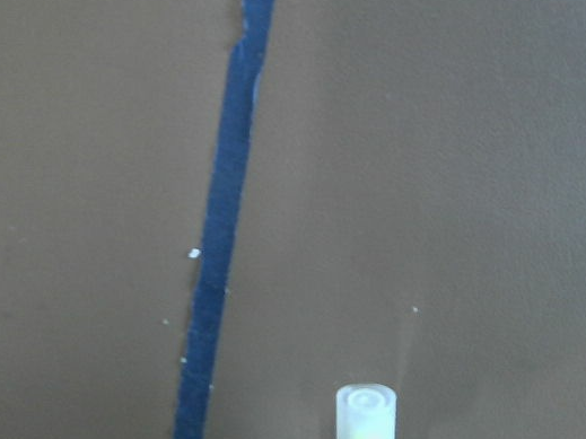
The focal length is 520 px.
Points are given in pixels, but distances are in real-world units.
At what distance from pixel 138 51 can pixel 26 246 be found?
0.069 meters

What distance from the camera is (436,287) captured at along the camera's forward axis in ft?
0.508

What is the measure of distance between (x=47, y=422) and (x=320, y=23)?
15.2 centimetres

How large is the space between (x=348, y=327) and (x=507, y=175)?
6.5 centimetres

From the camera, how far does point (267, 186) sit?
15.6 centimetres

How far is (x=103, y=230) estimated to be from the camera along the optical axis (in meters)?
0.162

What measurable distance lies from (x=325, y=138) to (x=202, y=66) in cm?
4.1

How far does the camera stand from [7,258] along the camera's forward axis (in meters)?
0.166

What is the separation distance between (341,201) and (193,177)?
45 millimetres

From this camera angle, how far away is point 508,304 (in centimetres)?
15.4

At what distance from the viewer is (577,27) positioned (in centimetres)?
14.2

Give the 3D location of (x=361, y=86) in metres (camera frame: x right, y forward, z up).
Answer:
(0.020, 0.149, 0.038)

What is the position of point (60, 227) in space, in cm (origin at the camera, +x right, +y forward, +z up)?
(-7.1, 16.3, -0.2)

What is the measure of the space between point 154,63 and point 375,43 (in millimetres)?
64

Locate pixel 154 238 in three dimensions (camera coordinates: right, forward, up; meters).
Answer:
(-0.042, 0.161, -0.006)

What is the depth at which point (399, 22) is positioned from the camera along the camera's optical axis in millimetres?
146

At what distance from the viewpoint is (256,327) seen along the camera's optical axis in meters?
0.162

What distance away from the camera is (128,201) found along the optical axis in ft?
0.525

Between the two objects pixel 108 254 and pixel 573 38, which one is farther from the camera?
pixel 108 254
